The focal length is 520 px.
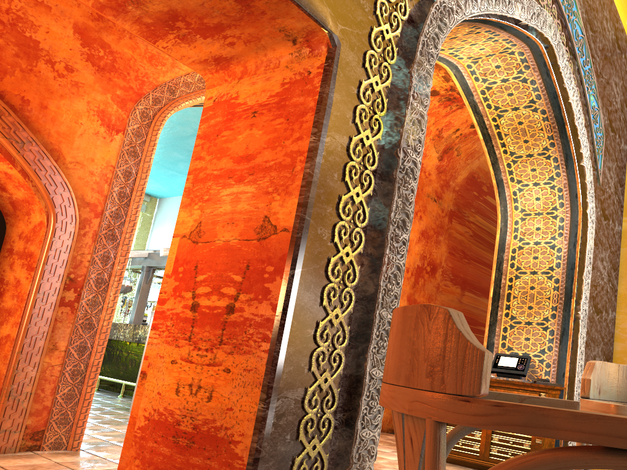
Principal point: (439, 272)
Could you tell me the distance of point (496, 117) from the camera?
20.5ft

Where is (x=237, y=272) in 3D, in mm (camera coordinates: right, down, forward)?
(-1067, -2, 2764)

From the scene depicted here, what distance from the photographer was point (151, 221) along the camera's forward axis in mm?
12914

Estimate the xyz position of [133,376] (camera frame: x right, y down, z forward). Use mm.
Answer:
(-5320, 1817, 9136)

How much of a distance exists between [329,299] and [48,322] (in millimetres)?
3169

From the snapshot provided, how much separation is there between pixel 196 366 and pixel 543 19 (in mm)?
4290

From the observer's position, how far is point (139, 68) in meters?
5.03

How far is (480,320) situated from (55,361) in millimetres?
7837

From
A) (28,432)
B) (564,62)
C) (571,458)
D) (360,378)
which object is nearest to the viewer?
(571,458)

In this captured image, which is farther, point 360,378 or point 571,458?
point 360,378

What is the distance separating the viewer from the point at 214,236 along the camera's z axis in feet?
9.67

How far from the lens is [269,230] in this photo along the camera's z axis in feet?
8.88

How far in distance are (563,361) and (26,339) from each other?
524 centimetres

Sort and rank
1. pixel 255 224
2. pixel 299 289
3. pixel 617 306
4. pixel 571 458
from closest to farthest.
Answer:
pixel 571 458 < pixel 299 289 < pixel 255 224 < pixel 617 306

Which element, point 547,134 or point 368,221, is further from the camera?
point 547,134

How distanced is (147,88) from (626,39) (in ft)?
22.7

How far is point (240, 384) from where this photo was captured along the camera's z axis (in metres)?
2.55

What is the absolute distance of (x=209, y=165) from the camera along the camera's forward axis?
3.14m

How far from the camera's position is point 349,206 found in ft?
9.40

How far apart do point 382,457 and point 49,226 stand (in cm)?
404

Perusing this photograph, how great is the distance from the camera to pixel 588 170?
6.27 m

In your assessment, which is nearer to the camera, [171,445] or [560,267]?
[171,445]

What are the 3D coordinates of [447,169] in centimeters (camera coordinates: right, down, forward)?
(13, -189, 954)
